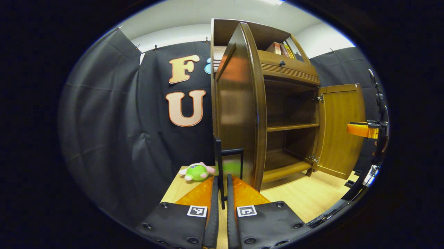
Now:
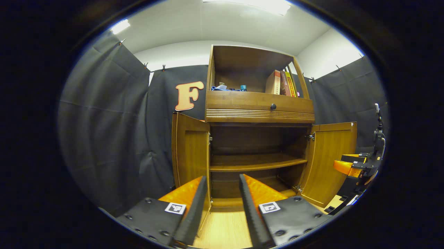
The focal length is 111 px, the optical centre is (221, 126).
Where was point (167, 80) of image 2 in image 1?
[159, 57]
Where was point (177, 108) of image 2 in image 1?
[171, 81]
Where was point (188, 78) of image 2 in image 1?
[182, 53]
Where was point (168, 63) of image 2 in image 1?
[160, 44]
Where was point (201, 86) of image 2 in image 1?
[196, 59]
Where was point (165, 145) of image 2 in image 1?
[159, 124]
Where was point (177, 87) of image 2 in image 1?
[170, 62]
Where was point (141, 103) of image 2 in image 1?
[132, 81]
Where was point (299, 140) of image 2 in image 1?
[306, 104]
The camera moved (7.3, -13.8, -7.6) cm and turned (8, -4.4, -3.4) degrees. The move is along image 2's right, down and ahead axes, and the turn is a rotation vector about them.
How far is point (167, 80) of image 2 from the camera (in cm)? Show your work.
Same point in image 1: (159, 57)
Lens distortion: too large to triangulate
Depth ≈ 100.7 cm
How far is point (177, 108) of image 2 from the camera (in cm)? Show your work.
Same point in image 1: (171, 81)
Lens distortion: too large to triangulate
Depth ≈ 95.1 cm
